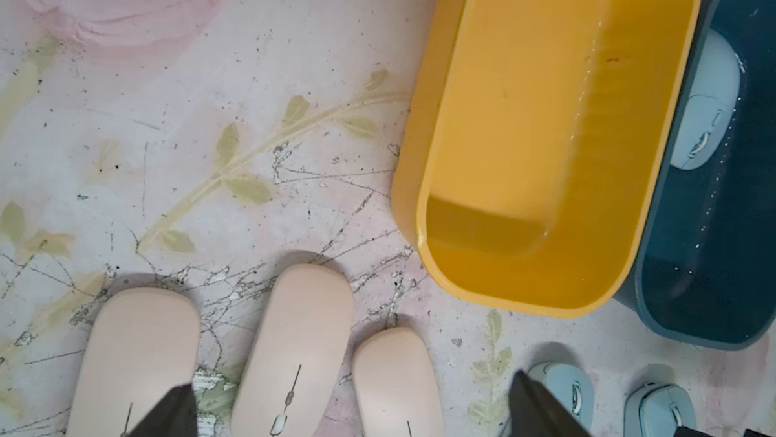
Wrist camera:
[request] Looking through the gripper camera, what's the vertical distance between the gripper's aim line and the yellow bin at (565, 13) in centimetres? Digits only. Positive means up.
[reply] 3.7
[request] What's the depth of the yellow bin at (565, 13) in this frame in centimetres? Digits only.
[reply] 31.8
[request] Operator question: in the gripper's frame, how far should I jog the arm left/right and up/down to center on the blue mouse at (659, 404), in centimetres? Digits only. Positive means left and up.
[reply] (-25.6, -24.7)
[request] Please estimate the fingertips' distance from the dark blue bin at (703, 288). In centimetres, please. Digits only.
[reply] 40.9
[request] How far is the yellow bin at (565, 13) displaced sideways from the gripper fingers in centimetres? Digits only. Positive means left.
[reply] -15.3
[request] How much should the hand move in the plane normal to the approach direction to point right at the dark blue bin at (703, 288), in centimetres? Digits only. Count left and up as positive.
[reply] (-29.7, -16.9)
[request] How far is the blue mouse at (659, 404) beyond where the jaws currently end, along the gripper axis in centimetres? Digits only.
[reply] 17.9
